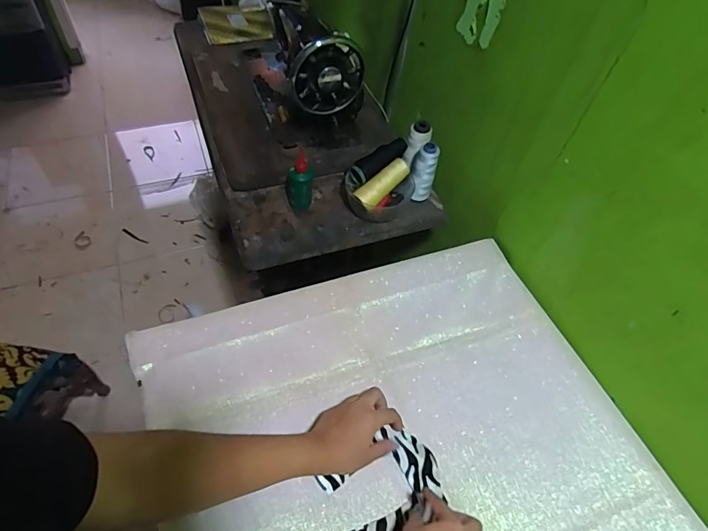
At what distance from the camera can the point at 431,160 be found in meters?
0.780

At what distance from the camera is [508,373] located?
649mm

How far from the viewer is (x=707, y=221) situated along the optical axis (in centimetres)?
47.2

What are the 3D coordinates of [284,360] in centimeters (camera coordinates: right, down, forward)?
(-9.9, 13.4, 61.9)

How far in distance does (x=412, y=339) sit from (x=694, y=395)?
1.080ft

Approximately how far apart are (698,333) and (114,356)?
142.1cm

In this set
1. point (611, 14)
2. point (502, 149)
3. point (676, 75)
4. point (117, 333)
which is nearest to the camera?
point (676, 75)

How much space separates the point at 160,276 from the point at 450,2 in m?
1.270

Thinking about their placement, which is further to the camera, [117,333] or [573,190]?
[117,333]

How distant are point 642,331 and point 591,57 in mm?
335

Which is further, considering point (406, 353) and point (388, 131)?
point (388, 131)

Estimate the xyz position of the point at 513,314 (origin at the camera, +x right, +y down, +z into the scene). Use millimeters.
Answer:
(247, 76, 707)

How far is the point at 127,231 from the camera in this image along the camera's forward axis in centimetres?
164.7

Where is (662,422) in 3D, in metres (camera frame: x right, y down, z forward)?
(0.374, 0.191, 0.565)

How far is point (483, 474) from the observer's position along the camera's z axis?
56.2 centimetres

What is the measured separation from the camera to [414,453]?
1.850ft

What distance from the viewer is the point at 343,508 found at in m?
0.520

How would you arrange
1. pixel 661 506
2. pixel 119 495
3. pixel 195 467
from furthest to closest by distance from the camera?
pixel 661 506, pixel 195 467, pixel 119 495

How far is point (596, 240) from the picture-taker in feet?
1.976

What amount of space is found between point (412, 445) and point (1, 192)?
187.4cm

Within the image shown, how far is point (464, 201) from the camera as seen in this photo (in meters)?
0.849

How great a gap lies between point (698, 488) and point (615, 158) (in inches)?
15.22

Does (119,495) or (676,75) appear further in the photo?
(676,75)
